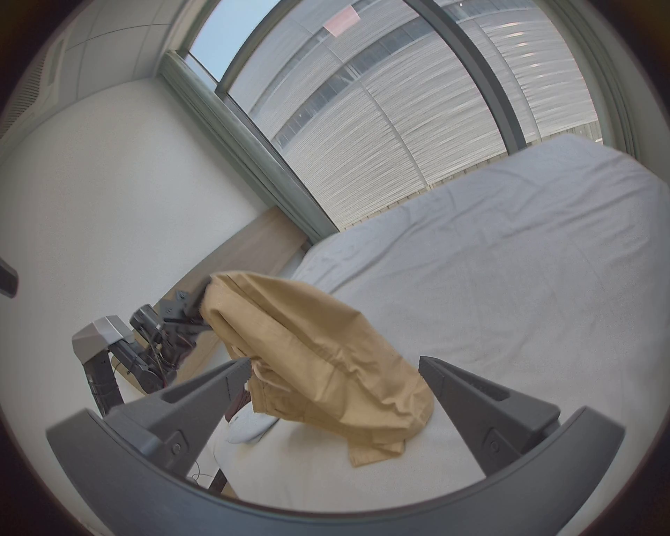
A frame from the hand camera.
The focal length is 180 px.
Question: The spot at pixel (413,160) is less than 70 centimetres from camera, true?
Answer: No.

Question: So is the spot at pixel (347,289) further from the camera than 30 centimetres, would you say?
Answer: Yes.

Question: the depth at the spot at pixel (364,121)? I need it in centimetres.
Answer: 94.0

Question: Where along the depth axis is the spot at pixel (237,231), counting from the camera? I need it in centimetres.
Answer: 117.6

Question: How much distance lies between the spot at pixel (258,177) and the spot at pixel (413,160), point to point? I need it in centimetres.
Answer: 112.9

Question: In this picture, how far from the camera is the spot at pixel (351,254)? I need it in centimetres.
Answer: 90.3

